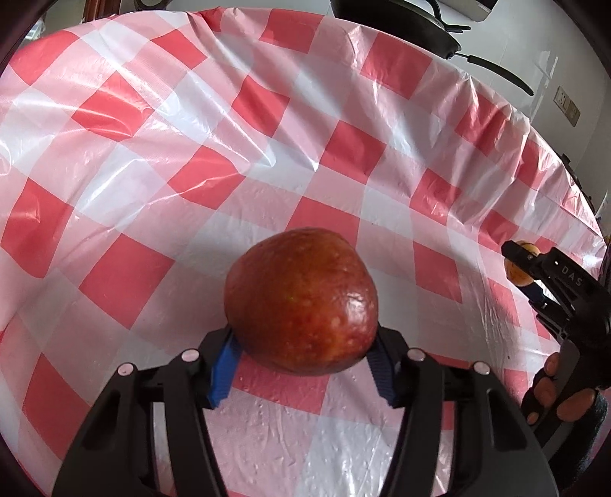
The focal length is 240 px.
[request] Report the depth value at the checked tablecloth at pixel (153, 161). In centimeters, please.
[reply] Approximately 13.8 cm.
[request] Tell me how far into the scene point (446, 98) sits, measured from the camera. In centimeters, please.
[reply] I'd estimate 16.1 cm.
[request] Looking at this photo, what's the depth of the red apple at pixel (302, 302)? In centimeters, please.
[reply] About 8.1 cm from the camera.
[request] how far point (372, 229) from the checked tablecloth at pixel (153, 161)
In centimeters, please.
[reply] Close to 19.1 cm.
